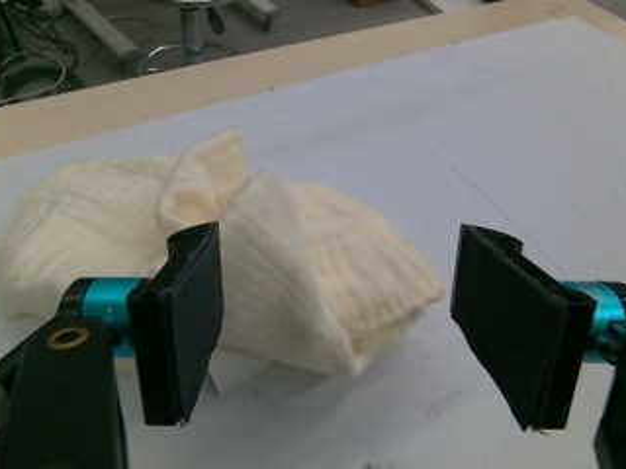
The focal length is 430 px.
Which is nearer to the camera, would you say: the crumpled cream cloth seen at (267, 272) or the spot at pixel (53, 104)? The crumpled cream cloth seen at (267, 272).
i need the depth for the spot at pixel (542, 405)
Roughly is fine. Around 3 inches.
Let me know the depth of the spot at pixel (611, 202). Roughly is fine. Around 12 inches.
What's the z-distance of the spot at pixel (36, 51) from the camera? Roughly is fine. Around 53 inches.
I'm wondering how far the crumpled cream cloth seen at (267, 272) is from the spot at pixel (36, 51). Roughly is fine. Around 63 inches.
How far back from the lens is the spot at pixel (519, 90)? Roughly is fine. Around 15 inches.
